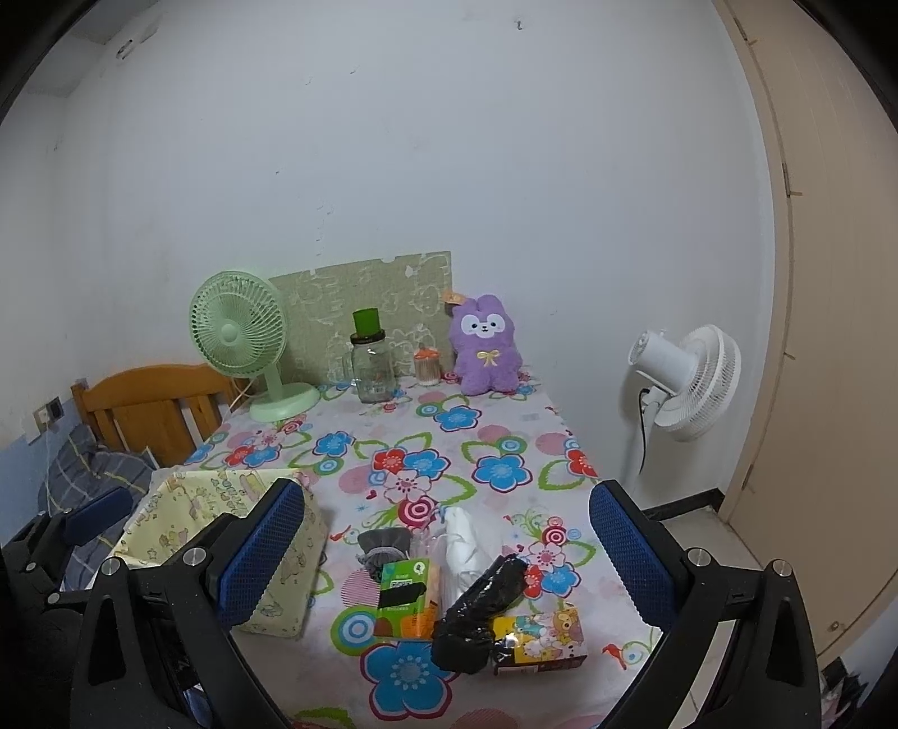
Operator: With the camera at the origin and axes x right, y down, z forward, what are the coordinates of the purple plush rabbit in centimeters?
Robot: (7.2, -10.5, 69.6)
